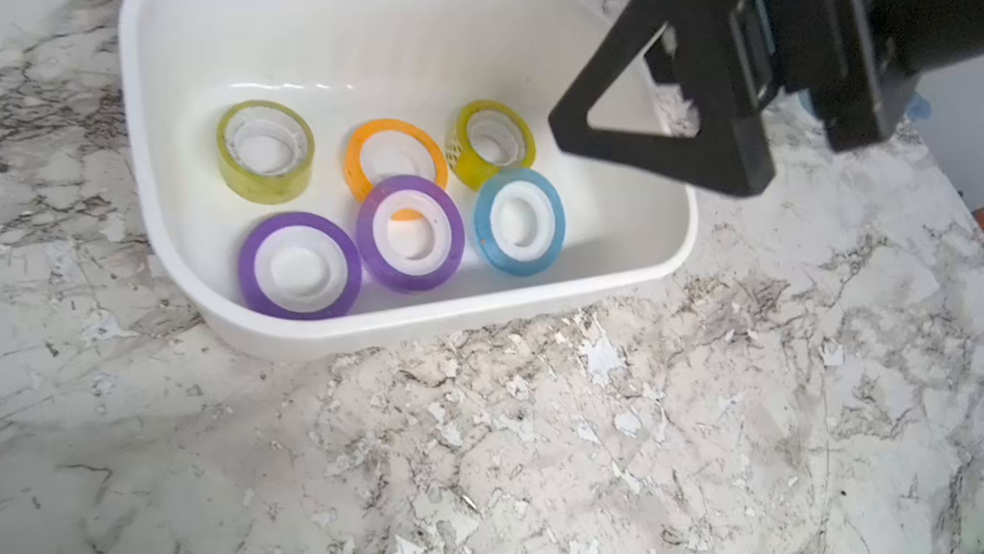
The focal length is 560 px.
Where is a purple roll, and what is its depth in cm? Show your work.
Position in the image: (401, 271)
Edge pixels: (356, 233), (464, 233)
Apparent size = 464 - 356 = 108 px
True size ~ 5.3 cm
Distance from the camera = focal length * true size / apparent size = 560 * 5.3 / 108 = 27.5 cm
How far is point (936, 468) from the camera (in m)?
0.38
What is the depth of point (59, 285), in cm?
21.9
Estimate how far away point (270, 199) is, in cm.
25.7
